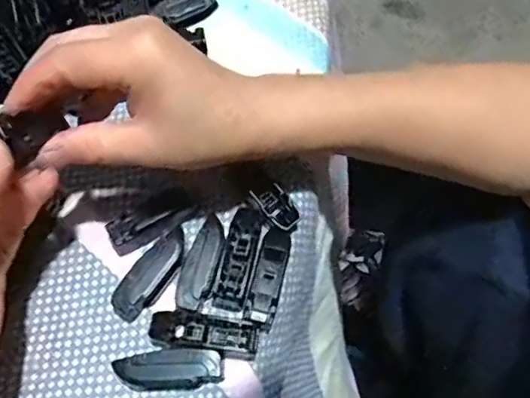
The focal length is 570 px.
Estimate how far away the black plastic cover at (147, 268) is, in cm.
30.9
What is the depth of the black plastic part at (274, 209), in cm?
32.3
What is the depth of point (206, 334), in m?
0.29
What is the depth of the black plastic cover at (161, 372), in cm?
28.8
